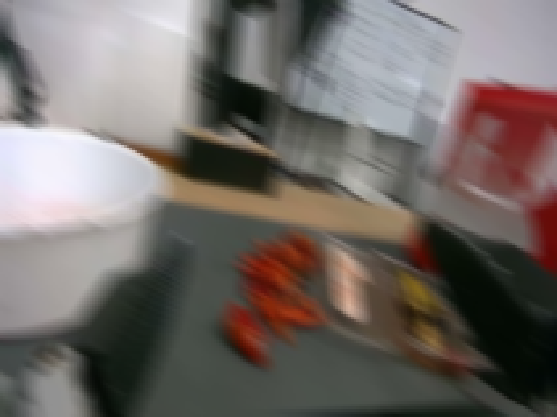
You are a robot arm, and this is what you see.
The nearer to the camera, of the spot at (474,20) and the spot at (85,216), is the spot at (85,216).
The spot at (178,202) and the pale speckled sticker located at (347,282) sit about 33 centimetres from each other.
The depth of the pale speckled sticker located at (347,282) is 42 centimetres.
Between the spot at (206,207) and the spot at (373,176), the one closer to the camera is the spot at (206,207).
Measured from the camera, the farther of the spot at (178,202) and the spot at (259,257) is the spot at (178,202).
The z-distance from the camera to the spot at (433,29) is 262 centimetres.
